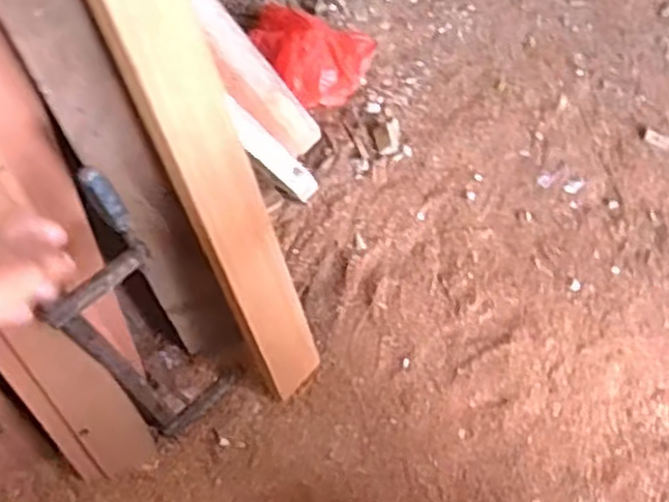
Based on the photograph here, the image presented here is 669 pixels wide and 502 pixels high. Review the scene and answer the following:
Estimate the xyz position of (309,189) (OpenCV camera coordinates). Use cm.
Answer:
(-5.2, -12.4, 152.3)

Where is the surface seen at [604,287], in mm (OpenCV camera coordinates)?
(543, 73, 1519)

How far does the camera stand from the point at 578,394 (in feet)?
4.672

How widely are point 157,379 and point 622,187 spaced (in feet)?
3.441

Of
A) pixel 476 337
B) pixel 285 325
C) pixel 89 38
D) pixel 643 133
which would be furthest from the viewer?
pixel 643 133

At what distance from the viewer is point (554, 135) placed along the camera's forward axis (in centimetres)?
167.6

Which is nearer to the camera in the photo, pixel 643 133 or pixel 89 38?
pixel 89 38

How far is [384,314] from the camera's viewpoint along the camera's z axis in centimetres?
147.3

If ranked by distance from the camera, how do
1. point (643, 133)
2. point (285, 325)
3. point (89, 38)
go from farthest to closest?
point (643, 133) → point (285, 325) → point (89, 38)

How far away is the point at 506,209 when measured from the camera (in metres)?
1.589

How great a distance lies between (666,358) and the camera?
58.01 inches

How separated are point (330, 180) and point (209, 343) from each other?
427 mm

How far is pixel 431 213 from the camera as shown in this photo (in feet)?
5.138

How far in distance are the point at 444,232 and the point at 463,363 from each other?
0.910ft

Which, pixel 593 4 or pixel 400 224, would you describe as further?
pixel 593 4

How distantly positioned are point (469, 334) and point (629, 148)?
1.941 feet

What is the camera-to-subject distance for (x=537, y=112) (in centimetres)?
169.7

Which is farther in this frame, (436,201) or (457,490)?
(436,201)

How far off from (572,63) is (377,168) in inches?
22.18

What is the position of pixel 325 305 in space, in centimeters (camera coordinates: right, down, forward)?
(-1.7, 10.8, 147.6)

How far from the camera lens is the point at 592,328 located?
147.9 cm

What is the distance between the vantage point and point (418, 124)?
1661 millimetres

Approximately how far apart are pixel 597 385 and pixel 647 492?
202mm
